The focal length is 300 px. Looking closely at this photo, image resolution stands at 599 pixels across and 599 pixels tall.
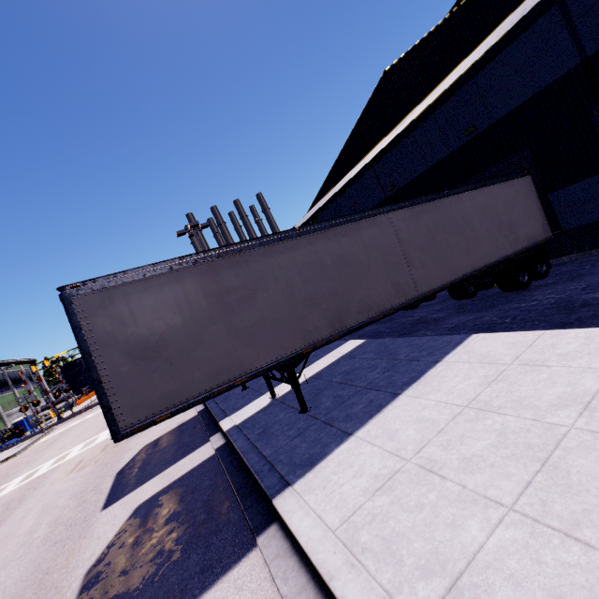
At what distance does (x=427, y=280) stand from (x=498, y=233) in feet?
12.9

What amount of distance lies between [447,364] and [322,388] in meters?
3.10

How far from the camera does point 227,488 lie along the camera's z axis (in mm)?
5668

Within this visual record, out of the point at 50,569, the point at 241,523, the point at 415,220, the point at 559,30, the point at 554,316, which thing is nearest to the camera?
the point at 241,523

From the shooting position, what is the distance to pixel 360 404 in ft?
19.2

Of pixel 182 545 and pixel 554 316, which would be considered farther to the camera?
pixel 554 316

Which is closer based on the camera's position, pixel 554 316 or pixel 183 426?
pixel 554 316

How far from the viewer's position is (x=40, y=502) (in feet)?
33.5

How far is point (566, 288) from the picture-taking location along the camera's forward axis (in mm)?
8883

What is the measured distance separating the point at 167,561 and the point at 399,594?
3.79 meters

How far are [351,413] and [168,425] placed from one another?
984cm

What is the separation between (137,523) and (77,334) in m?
3.95

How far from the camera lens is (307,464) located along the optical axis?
474 cm

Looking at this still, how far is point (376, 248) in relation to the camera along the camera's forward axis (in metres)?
8.04

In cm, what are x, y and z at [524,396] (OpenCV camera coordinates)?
(300, 129, 399)

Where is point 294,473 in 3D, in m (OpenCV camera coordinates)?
(-0.08, 2.72, 4.68)

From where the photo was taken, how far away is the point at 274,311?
21.7 feet

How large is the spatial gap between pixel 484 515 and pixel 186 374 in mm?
4907

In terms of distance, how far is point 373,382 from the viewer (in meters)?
6.61

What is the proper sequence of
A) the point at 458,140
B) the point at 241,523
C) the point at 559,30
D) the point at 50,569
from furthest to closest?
the point at 458,140 → the point at 559,30 → the point at 50,569 → the point at 241,523

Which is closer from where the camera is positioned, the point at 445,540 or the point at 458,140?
the point at 445,540

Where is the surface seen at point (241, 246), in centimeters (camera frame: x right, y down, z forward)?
(-126, -116, 654)

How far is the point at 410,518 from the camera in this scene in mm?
3023
